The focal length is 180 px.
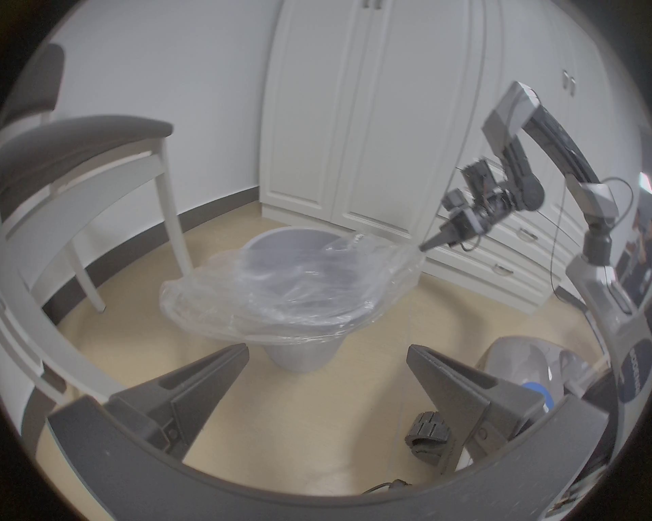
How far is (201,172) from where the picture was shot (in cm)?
65.5

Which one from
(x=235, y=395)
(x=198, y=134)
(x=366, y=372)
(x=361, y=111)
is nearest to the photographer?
(x=235, y=395)

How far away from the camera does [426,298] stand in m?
0.595

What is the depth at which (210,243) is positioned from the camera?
2.171 ft

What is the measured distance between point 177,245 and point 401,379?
608 millimetres

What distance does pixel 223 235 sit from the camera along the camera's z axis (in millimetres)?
718

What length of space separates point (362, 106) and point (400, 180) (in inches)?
11.78

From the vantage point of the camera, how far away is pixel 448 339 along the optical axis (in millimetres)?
454

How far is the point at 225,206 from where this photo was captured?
2.877 feet

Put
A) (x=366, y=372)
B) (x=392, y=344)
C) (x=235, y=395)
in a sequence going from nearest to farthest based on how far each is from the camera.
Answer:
(x=235, y=395), (x=366, y=372), (x=392, y=344)

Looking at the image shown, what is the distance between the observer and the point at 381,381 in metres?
0.346

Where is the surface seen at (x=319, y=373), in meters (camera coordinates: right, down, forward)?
(-0.012, 0.249, 0.350)

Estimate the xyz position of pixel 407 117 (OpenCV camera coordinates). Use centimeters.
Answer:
(27.5, -48.2, 44.7)

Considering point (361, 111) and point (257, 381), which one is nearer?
point (257, 381)

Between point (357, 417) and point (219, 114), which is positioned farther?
point (219, 114)

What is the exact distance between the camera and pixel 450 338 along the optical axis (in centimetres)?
45.6

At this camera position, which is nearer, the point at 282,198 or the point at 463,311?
the point at 463,311

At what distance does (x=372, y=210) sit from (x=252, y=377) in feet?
2.188

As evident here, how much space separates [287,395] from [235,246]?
578mm

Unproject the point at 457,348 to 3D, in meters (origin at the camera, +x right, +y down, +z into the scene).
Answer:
(0.410, 0.269, 0.426)

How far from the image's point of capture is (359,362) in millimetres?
382

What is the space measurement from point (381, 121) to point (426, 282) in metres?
0.641

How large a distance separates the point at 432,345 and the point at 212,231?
3.199 feet
